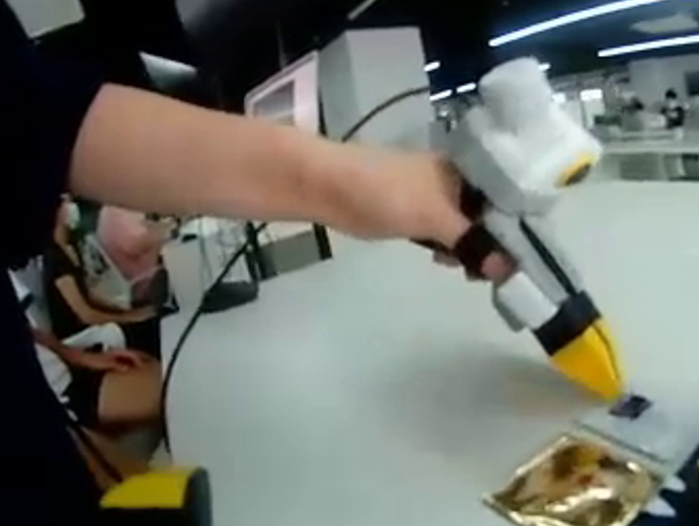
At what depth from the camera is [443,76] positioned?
17.574 feet

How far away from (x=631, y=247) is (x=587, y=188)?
589 millimetres

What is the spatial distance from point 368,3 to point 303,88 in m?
3.957

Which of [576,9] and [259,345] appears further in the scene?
[576,9]

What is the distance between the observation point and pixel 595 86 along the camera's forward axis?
4378mm

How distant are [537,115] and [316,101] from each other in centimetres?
76.1

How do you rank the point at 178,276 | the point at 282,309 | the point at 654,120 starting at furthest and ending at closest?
the point at 654,120 > the point at 178,276 > the point at 282,309

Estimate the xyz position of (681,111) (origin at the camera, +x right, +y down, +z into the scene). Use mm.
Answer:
(3628, -1820, 3696)

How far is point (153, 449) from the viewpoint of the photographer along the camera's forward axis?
0.814 m

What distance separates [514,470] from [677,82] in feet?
18.634

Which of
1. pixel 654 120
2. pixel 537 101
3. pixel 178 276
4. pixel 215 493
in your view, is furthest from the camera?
pixel 654 120

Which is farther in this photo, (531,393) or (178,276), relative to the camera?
(178,276)

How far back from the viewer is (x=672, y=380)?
8.42 inches

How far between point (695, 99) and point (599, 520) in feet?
17.915

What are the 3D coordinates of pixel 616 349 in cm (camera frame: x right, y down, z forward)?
(19.3, 6.3, 27.2)

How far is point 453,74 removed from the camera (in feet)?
17.383

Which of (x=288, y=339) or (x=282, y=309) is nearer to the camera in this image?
(x=288, y=339)

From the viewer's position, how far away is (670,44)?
374.4 centimetres

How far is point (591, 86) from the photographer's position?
441.2 cm

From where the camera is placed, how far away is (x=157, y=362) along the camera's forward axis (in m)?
0.922

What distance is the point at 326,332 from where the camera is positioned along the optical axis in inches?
18.16

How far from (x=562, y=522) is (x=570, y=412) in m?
0.091

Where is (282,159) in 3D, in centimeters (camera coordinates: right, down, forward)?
(-4.2, -6.3, 26.3)
